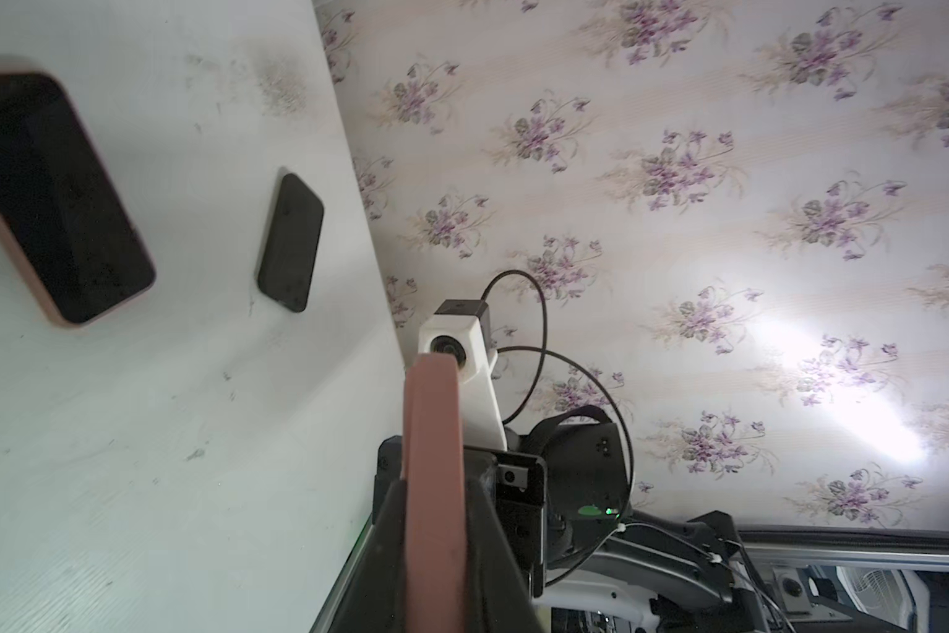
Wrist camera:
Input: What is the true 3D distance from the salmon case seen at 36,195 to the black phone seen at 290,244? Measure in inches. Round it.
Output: ~10 inches
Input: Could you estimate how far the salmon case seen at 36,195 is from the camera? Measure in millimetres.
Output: ~263 millimetres
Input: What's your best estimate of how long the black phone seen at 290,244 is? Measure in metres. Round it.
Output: ~0.15 metres
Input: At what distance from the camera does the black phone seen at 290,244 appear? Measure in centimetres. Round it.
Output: ~49 centimetres
